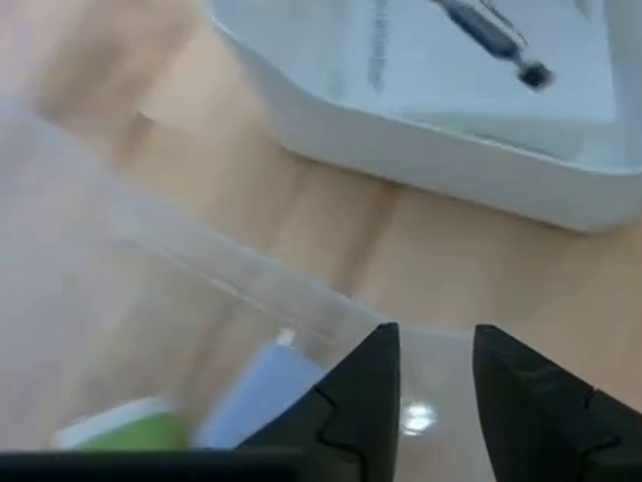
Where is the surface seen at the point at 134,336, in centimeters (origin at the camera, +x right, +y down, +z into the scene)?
(-7.5, 4.0, 21.9)

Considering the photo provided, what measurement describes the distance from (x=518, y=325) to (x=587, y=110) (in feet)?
0.313

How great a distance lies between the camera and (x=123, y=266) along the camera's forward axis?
0.230 m

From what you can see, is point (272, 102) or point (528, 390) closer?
point (528, 390)

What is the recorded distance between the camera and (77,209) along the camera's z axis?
24.1 centimetres

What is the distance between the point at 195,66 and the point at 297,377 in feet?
0.535

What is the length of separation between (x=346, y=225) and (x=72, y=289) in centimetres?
11.8

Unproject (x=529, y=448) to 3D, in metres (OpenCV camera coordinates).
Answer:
(0.030, 0.030, 0.070)

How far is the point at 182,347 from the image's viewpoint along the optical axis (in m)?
0.216

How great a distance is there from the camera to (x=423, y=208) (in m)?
0.230

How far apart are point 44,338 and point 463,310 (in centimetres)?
17.3

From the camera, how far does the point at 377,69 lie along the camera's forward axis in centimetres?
21.8

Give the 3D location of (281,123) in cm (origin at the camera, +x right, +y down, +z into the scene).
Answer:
(-1.5, -4.9, 21.8)

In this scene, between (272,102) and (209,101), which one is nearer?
(272,102)

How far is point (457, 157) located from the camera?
0.628 feet

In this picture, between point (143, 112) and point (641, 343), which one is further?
point (143, 112)

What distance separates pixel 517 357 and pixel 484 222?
0.494 ft

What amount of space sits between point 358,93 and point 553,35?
0.299 feet

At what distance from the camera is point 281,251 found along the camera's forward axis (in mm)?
227

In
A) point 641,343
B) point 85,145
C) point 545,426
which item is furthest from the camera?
point 85,145

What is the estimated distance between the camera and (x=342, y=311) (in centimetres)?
21.6

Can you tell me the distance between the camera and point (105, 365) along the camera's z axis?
8.50 inches

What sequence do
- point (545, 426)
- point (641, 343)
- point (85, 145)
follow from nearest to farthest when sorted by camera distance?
point (545, 426) < point (641, 343) < point (85, 145)
